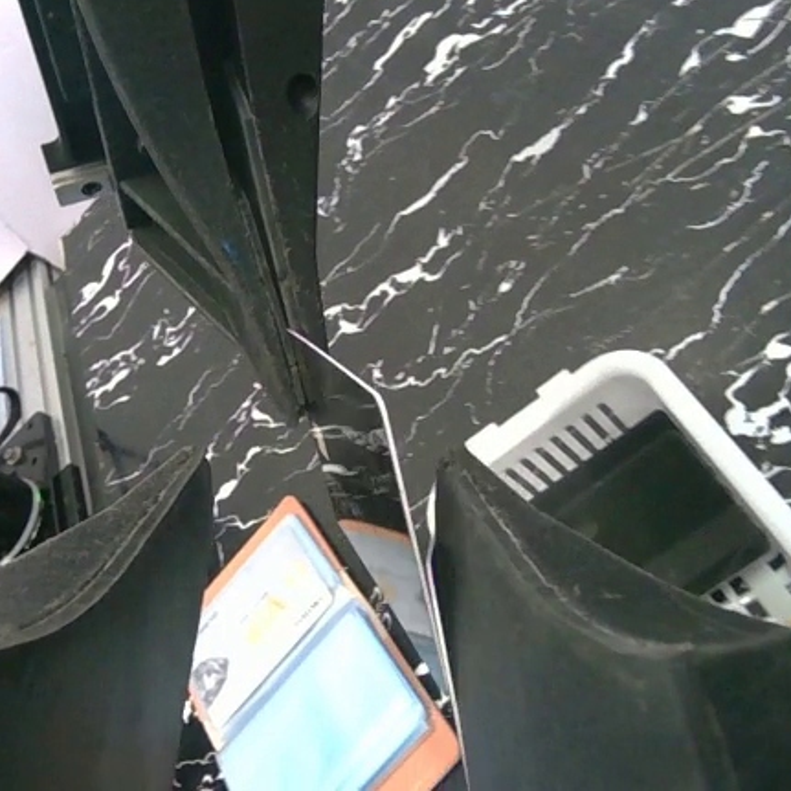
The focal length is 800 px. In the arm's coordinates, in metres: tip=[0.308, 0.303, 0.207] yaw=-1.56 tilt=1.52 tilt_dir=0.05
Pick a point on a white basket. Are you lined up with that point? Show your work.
White basket: at (602, 397)
Where the gripper would land if lowered straight down: (661, 673)
Offset right in the image ≈ 0.012 m, after correcting for the viewing angle (in raw pixels, the point is left of the landing spot)
Offset up in the image ≈ 0.092 m
Image right, in the arm's axes = (cos(yaw), sin(yaw)) = (cos(-1.56), sin(-1.56)) = (0.011, -1.000)
Image up, in the arm's axes = (-sin(yaw), cos(yaw)) = (1.000, 0.011)
Move = offset right × image right + offset up × image up = 0.012 × (0.011, -1.000) + 0.092 × (1.000, 0.011) = (0.092, -0.011) m
Goal = tip + move = (0.308, 0.303) + (0.092, -0.011) = (0.400, 0.292) m
Distance to move = √(0.092² + (-0.011)²) = 0.093 m
Lined up (within 0.02 m)? 0.093 ≥ 0.02, so no
